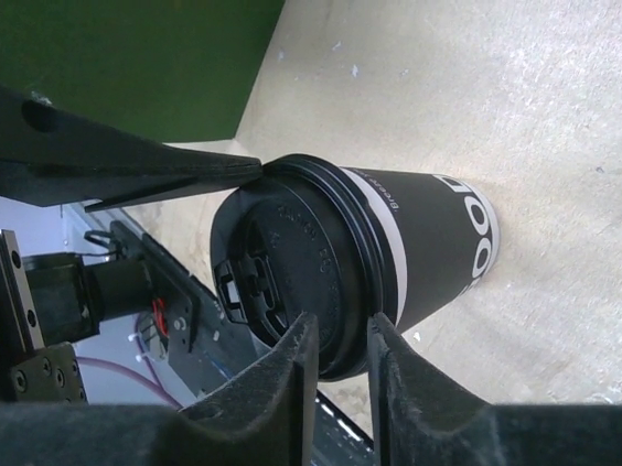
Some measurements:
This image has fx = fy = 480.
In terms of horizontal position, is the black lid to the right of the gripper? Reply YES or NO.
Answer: NO
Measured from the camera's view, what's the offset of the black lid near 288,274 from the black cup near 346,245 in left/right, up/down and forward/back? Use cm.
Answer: left 2.1 centimeters; down 1.0 centimeters; forward 1.6 centimeters
